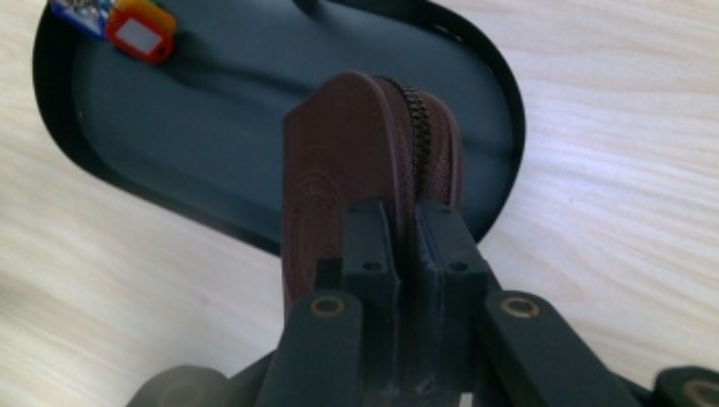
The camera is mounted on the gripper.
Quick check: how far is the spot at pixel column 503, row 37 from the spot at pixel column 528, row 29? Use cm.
1.4 cm

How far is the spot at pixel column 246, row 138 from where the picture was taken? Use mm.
The camera is 273 mm from the spot at pixel column 246, row 138.

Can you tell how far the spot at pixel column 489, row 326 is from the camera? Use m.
Around 0.069 m.

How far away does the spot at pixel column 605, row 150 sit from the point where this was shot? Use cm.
It's 23.8 cm away.

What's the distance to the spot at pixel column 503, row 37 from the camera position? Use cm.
About 24.8 cm from the camera.

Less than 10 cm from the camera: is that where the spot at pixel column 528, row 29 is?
no

